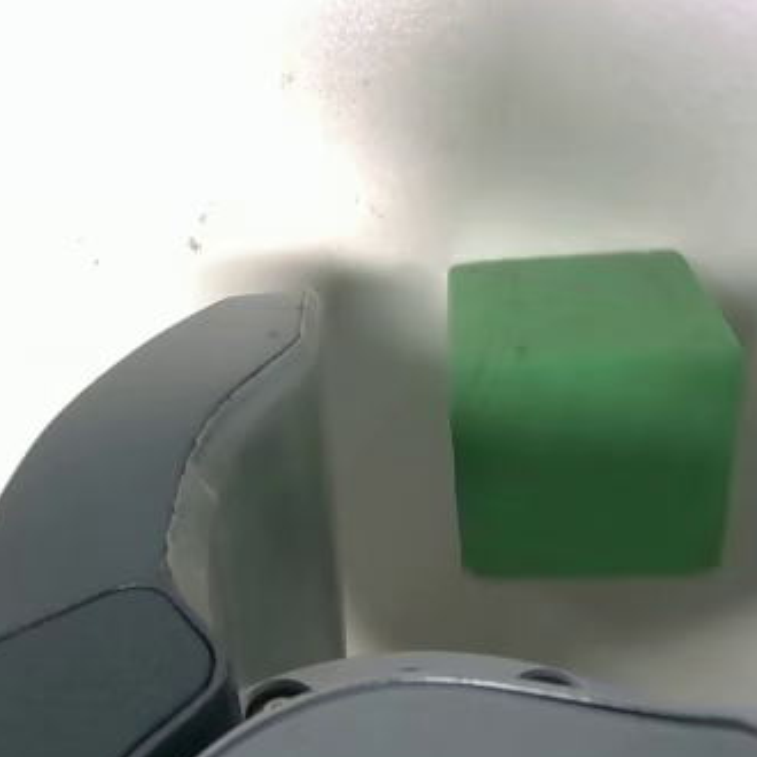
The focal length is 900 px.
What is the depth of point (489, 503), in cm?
13.6
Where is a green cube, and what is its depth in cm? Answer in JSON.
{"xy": [597, 365], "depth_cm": 12.3}
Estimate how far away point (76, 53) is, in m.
0.154
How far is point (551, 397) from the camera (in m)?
0.126
